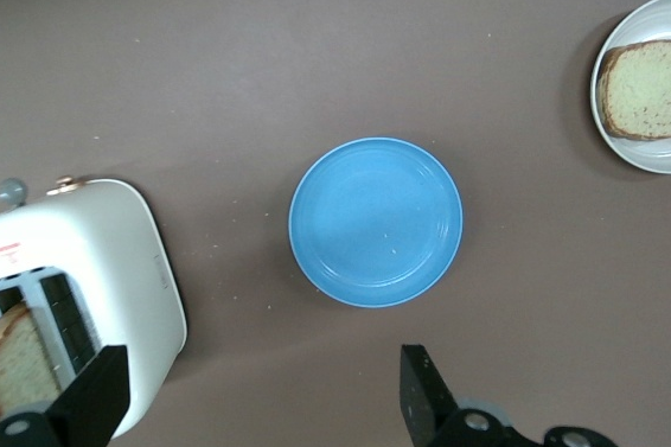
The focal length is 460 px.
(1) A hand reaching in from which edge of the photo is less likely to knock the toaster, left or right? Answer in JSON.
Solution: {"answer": "right"}
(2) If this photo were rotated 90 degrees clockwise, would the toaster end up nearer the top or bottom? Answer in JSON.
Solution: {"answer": "top"}
